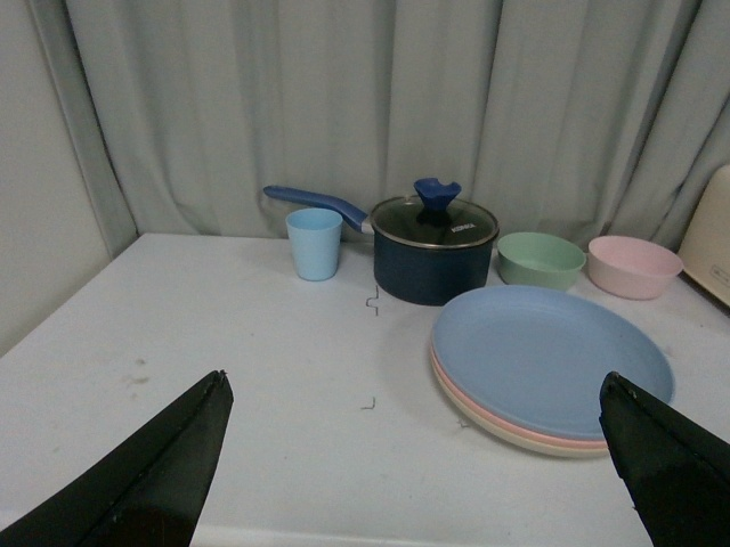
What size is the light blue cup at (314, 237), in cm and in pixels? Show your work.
True span: about 10.4 cm
Opposite edges: (314, 207), (314, 280)
Span in pixels = 280 - 207 = 73 px
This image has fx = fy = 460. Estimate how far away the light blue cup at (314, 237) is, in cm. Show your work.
Depth = focal length * true span / span in pixels = 460 * 10.4 / 73 = 65.5 cm
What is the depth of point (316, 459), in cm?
38.3
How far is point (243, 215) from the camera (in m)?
0.71
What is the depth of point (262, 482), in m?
0.36
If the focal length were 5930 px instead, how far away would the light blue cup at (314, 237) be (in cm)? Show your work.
Depth = focal length * true span / span in pixels = 5930 * 10.4 / 73 = 844.8 cm
